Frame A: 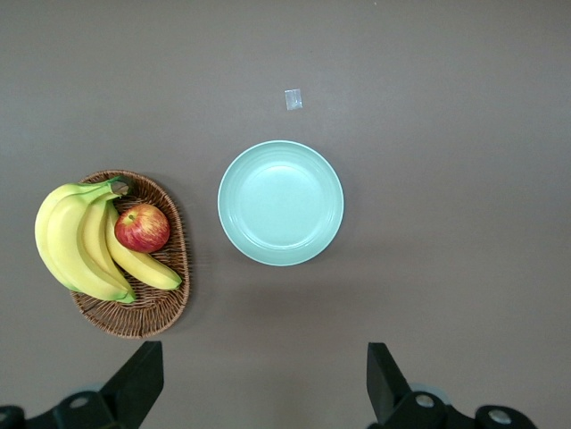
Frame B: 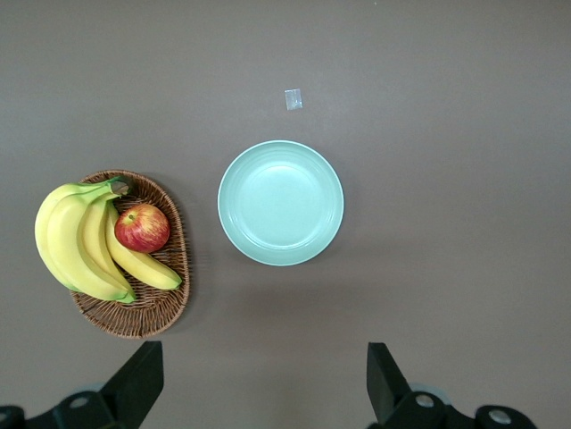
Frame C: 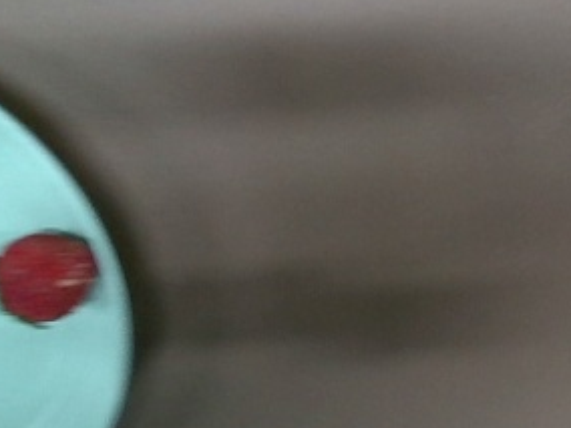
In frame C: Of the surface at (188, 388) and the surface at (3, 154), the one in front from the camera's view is the surface at (3, 154).
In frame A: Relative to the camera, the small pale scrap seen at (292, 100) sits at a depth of 0.544m.
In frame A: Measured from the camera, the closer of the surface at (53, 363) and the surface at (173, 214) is the surface at (173, 214).
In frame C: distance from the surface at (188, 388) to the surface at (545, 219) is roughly 0.152m
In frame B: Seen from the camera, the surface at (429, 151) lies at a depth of 0.546m.
